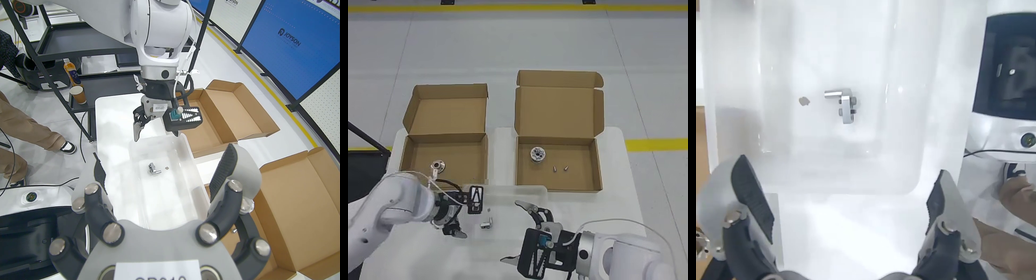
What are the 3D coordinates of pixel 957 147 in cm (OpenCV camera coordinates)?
(13.4, 1.3, 31.0)

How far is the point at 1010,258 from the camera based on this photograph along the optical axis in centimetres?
70.3

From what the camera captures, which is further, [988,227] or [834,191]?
[988,227]

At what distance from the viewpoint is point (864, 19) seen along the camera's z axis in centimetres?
25.4

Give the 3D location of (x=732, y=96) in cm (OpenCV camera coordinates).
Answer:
(-13.9, -4.7, 18.8)

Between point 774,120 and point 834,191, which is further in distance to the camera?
point 834,191

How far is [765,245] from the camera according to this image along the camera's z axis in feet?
0.24

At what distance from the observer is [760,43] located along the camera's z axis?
0.23 meters

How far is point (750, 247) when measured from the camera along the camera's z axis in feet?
0.21

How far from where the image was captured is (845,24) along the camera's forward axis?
0.25 meters

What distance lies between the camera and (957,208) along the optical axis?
0.10 m

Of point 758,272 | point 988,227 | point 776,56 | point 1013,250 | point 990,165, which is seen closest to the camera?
point 758,272

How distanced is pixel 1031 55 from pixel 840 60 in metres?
0.64

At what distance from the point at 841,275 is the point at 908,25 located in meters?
0.39

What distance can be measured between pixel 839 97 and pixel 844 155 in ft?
0.26

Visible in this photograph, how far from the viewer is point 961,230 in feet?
0.29

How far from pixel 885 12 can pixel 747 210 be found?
272mm

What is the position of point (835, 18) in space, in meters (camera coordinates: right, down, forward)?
(-0.037, -0.147, 0.245)

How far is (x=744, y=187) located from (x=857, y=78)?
0.679 ft

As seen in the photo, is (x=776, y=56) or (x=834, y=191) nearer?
(x=776, y=56)

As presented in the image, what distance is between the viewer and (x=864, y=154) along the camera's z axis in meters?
0.28

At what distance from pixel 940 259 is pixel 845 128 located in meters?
0.21

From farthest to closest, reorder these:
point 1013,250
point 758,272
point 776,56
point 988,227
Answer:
point 988,227 > point 1013,250 > point 776,56 > point 758,272
